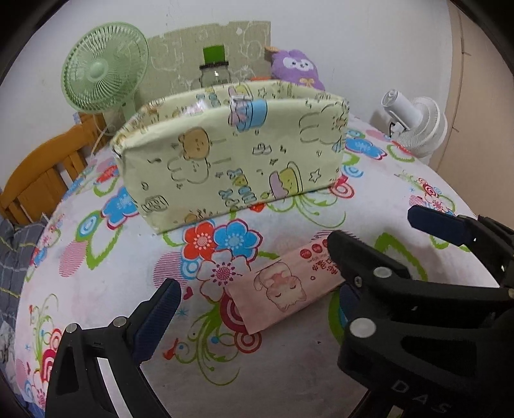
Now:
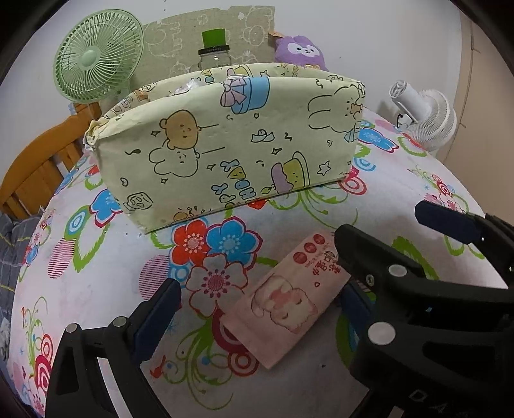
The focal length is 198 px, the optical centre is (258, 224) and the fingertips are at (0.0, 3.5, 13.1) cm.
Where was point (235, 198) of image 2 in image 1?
[238, 202]
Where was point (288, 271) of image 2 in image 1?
[285, 261]
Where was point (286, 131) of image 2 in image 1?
[281, 144]
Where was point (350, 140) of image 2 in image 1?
[337, 150]
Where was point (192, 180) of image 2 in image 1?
[202, 186]
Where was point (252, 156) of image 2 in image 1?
[253, 166]
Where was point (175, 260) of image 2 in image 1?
[186, 256]
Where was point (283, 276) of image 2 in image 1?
[281, 264]
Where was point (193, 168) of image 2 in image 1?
[204, 176]
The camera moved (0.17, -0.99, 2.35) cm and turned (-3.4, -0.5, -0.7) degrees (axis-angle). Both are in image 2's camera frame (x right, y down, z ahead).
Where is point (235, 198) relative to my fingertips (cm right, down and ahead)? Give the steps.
Match in image 1: (238, 202)
Lens distortion: small
Without the rotation = (238, 202) rotated by (3.4, 0.5, 0.7) degrees = (240, 190)
Disparity in y = 190 − 198 = -8 px, too small to triangulate
Depth ≈ 14.8 cm
Right of the camera = (x − centre x) × depth ÷ focal length = (235 − 258) × 14.8 ÷ 198 = -1.7 cm
Down from the camera = (y − centre y) × depth ÷ focal length = (198 − 224) × 14.8 ÷ 198 = -1.9 cm
Offset = (right, down, depth) − fingertips = (-1.7, -1.9, 14.8) − (0.0, 3.5, 13.1) = (-1.7, -5.4, 1.7) cm
If I closed now, would that point be between the fingertips? no
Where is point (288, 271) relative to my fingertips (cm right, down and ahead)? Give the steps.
Match in image 1: (285, 261)
Lens distortion: small
Without the rotation = (285, 261) rotated by (3.4, 0.5, 0.7) degrees = (286, 249)
Disparity in y = 249 − 271 = -22 px
Pixels from centre = 249 − 224 = 25 px
Depth = (focal length × move down − pixels from centre × move ahead) ÷ disparity = (198 × (-0.99) − 25 × 2.35) ÷ (-22) = (-196.02 − 58.75) ÷ (-22) = -254.77 ÷ (-22) = 11.6 cm
Right of the camera = (x − centre x) × depth ÷ focal length = (288 − 258) × 11.6 ÷ 198 = 1.8 cm
Down from the camera = (y − centre y) × depth ÷ focal length = (271 − 224) × 11.6 ÷ 198 = 2.8 cm
Offset = (right, down, depth) − fingertips = (1.8, 2.8, 11.6) − (0.0, 3.5, 13.1) = (1.8, -0.7, -1.5) cm
If I closed now, would that point be between the fingertips? maybe
